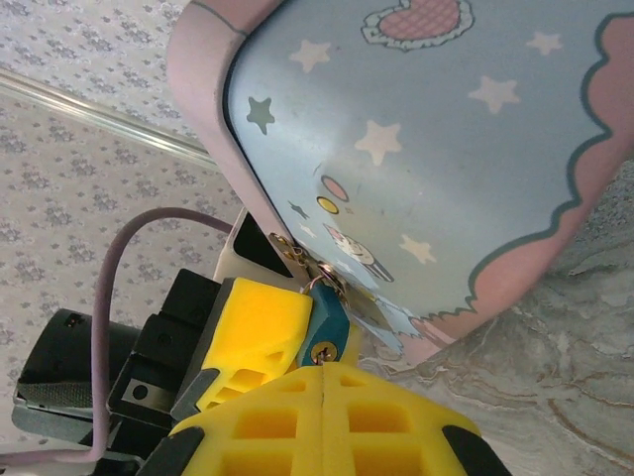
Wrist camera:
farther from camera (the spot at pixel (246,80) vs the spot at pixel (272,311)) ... the spot at pixel (272,311)
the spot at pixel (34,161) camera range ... 76.7 cm
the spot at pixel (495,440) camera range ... 19.5 cm
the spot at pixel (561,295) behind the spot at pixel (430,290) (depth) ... 11.0 cm
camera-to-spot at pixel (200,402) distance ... 13.6 cm
